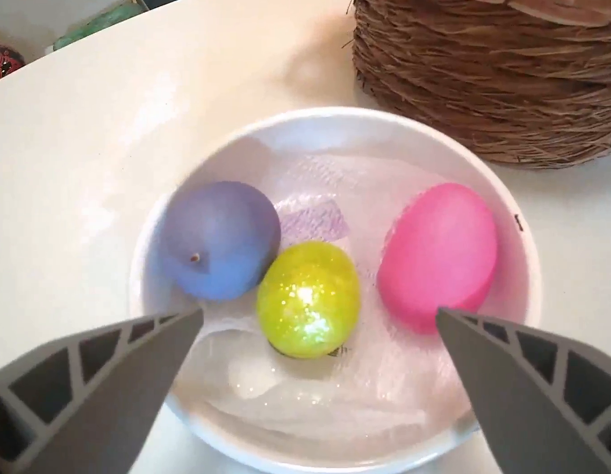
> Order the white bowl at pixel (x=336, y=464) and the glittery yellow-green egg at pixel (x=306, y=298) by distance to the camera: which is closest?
The white bowl sits closer.
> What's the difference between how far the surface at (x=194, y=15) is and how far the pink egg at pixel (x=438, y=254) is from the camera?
Looks like 182 millimetres.
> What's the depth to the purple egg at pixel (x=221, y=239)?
Estimated at 144 millimetres.
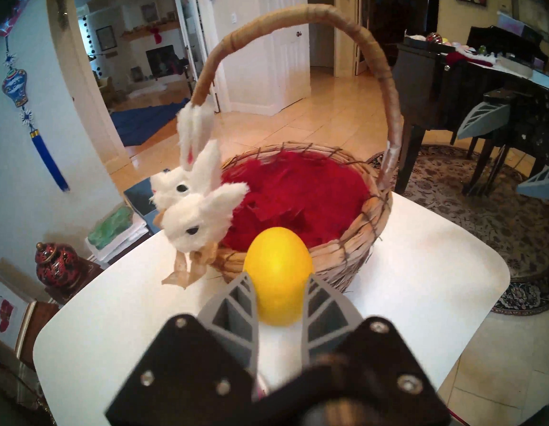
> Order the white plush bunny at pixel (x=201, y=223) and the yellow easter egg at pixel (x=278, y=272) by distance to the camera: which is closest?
The yellow easter egg sits closer.
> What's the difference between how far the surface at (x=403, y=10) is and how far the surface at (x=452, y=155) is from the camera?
Looks like 1590 millimetres.
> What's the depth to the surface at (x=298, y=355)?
Estimated at 242 millimetres.
